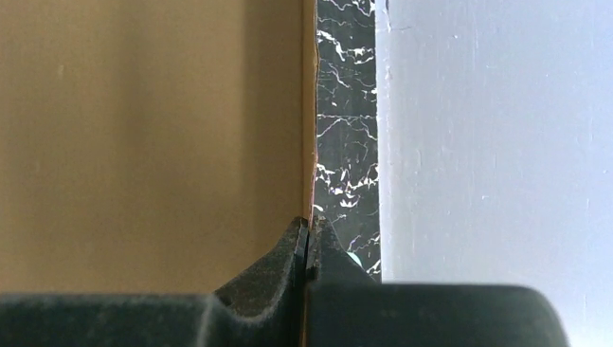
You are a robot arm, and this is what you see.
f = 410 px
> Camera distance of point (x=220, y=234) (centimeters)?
~21.3 centimeters
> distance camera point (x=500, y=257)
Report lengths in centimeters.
~47.0 centimeters
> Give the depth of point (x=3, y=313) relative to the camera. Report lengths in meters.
~0.034 meters
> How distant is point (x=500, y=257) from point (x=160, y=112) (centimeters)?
~41.6 centimeters
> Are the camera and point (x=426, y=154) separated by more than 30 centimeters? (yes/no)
Yes
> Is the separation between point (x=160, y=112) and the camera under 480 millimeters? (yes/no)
Yes
